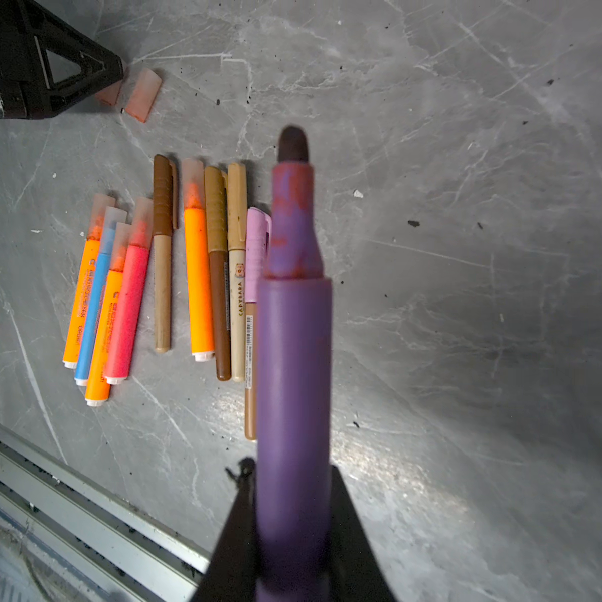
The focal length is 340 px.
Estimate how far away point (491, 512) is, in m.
0.167
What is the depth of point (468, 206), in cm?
18.1
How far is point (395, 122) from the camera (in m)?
0.198
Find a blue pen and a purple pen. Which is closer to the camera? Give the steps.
Blue pen: at (115, 216), depth ≈ 26.9 cm
Purple pen: at (292, 339), depth ≈ 6.1 cm
Compare the depths: 6.1 < 26.9
Closer to the camera: purple pen
